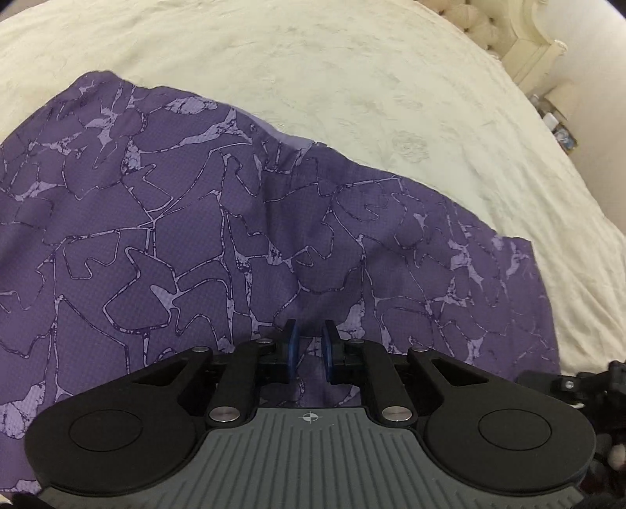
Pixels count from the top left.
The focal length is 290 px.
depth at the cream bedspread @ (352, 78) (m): 0.33
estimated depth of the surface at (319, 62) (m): 0.33
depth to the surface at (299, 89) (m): 0.27
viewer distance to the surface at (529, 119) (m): 0.68
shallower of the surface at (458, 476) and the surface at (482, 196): surface at (458, 476)
